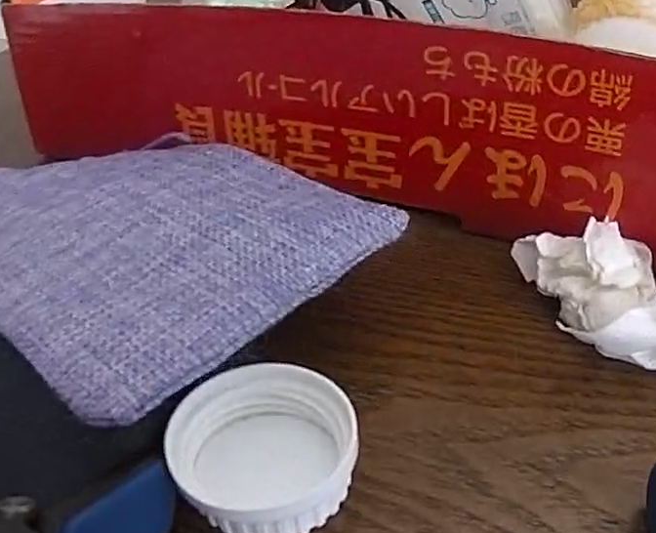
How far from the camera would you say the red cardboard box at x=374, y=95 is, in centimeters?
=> 21.4 cm or so.
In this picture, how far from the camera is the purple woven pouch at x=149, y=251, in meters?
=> I'd say 0.178 m.
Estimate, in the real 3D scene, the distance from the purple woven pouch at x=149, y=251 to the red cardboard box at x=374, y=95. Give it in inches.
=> ~3.3 in
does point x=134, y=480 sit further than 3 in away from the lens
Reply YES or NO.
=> YES
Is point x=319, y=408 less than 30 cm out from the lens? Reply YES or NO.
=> YES
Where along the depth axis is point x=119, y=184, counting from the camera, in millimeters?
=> I'd say 209 mm.
